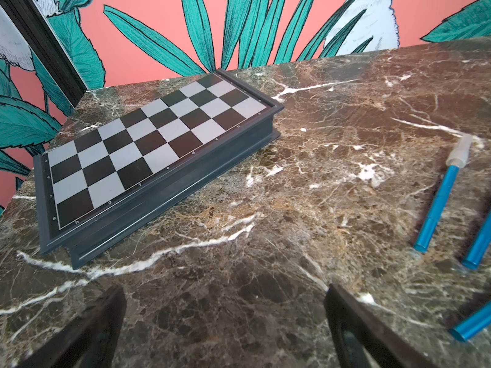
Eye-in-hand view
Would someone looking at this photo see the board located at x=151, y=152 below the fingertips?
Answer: no
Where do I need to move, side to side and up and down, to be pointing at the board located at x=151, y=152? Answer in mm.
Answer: 72 mm to the left; 16 mm up
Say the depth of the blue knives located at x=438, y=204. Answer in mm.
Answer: 170 mm
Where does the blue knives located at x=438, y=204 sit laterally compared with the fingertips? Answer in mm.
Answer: 177 mm to the right
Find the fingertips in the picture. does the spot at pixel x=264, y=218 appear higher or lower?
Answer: higher
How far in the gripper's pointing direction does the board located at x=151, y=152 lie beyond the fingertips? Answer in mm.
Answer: 133 mm
